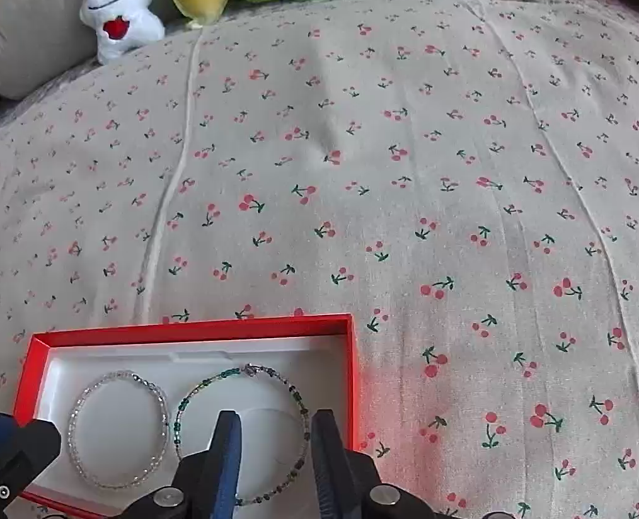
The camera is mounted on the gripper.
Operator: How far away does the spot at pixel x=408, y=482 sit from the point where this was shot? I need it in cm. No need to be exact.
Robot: Roughly 16cm.
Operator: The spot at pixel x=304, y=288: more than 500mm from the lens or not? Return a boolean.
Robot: false
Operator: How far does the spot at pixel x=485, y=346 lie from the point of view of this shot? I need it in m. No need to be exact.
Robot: The camera is 0.19m from the spot at pixel x=485, y=346.
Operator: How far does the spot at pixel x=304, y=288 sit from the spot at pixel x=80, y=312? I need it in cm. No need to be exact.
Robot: roughly 17cm
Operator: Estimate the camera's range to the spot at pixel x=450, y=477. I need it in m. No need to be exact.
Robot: The depth is 0.15m.
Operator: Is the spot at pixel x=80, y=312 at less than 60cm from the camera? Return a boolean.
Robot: true
